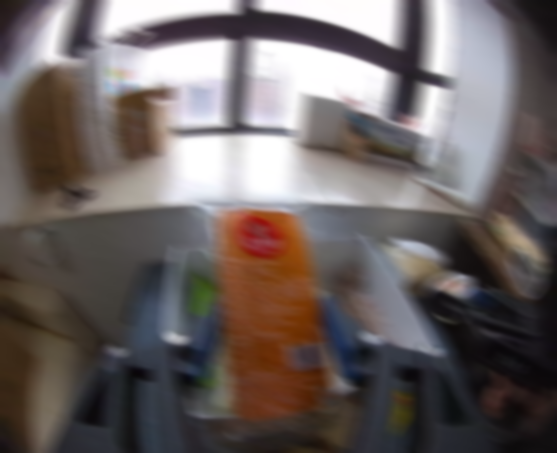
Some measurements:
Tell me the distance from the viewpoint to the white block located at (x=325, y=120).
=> roughly 0.604 m
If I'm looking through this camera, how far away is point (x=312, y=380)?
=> roughly 0.094 m
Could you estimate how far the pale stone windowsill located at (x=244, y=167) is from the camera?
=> roughly 0.471 m
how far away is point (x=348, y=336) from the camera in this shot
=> roughly 0.080 m
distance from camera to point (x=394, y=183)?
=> roughly 0.525 m
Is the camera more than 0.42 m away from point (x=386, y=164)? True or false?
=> true
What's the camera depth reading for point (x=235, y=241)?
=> roughly 0.118 m
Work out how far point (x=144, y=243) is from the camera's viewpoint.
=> roughly 0.361 m
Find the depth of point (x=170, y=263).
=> roughly 0.398 m
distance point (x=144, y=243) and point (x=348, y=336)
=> roughly 0.401 m
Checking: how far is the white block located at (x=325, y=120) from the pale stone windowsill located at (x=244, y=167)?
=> roughly 0.352 m
